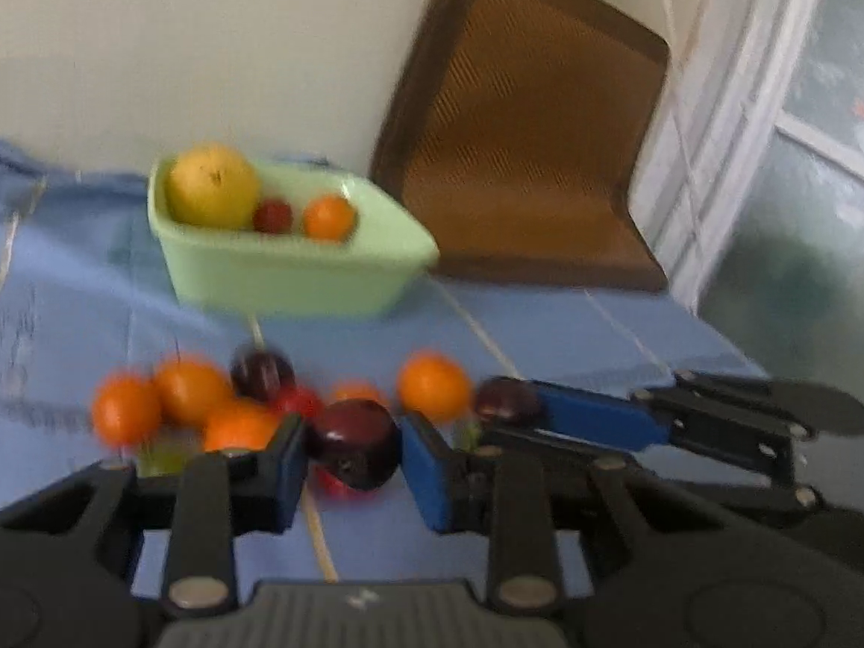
Edge to edge, how wide is the dark red fruit at (354, 442)? Reply in plain English. -> I'd put it at 24 mm.
Pick the farther one: the dark red fruit at (354, 442) or the green basket. Reply in plain English. -> The green basket is deeper.
I'm wondering how far the big yellow fruit at (213, 186) is from the dark red fruit at (354, 442). Reply in plain English. -> About 267 mm apart.
